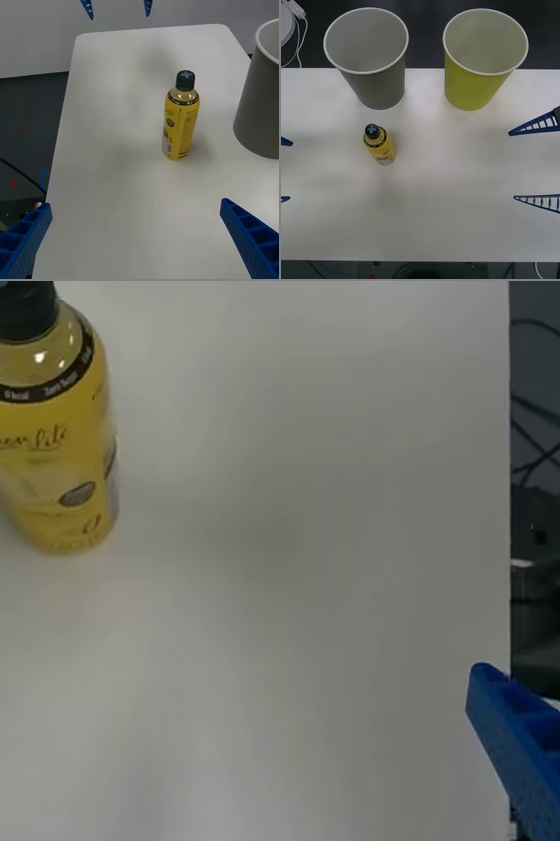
Tell me the distance from the viewpoint to the bottle near (33, 405). I need it in centimeters. -> 25.6
Tell me the distance from the viewpoint to the point at (156, 463). I need it in centimeters. -> 43.3
Tell me the distance from the viewpoint to the point at (96, 699). I need it in centimeters. -> 37.6
Tell me the distance from the viewpoint to the point at (286, 465). I need it in centimeters. -> 45.0
Tell me the distance from the viewpoint to the point at (83, 520). I need it in centimeters. -> 36.1
Tell me the distance from the viewpoint to the point at (466, 802). I need it in centimeters. -> 39.3
Give me the range from the camera to the point at (271, 473). I need it in centimeters. -> 44.5
